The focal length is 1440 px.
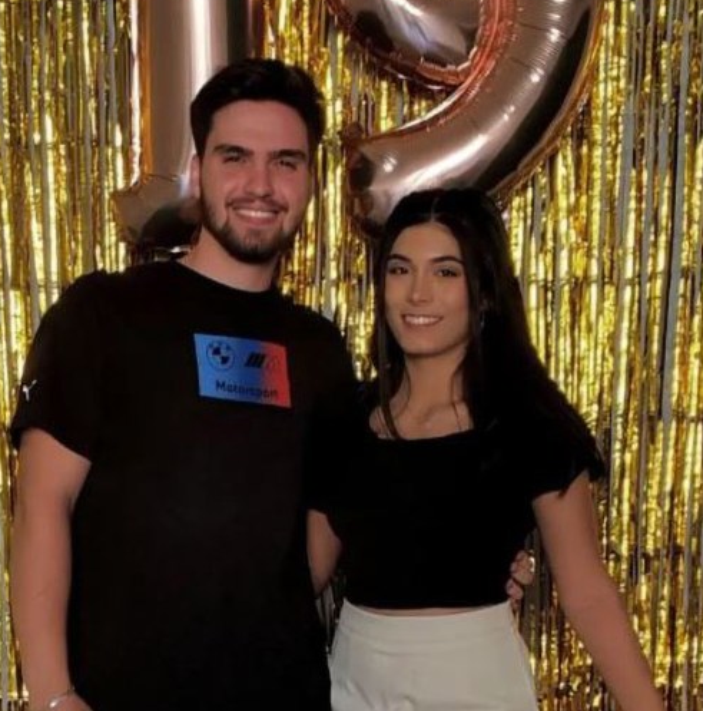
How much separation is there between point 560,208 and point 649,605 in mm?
649

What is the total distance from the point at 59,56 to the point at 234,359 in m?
0.65

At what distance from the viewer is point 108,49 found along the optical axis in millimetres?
2319

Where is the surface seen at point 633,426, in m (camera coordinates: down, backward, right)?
(0.11, -2.30, 0.45)

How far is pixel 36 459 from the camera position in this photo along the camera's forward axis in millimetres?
1904

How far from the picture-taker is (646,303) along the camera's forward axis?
90.7 inches

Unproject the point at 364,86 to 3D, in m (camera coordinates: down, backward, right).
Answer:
(-0.42, -2.33, 0.02)

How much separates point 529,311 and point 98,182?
0.72 metres

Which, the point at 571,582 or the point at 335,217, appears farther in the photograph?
the point at 335,217

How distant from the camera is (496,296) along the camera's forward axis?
1.94m

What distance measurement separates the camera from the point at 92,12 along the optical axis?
7.60 ft

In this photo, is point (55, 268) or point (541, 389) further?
point (55, 268)

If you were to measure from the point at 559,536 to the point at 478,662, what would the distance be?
19 cm

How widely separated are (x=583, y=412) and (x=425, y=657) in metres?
0.61

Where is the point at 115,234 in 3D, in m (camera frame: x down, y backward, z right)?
(-0.19, -2.31, -0.38)

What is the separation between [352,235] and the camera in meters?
2.32

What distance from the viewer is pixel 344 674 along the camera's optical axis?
1909 millimetres

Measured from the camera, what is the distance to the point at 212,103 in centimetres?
204

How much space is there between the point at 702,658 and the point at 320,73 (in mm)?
1115

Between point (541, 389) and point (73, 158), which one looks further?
point (73, 158)

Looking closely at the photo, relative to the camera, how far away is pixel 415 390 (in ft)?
6.49
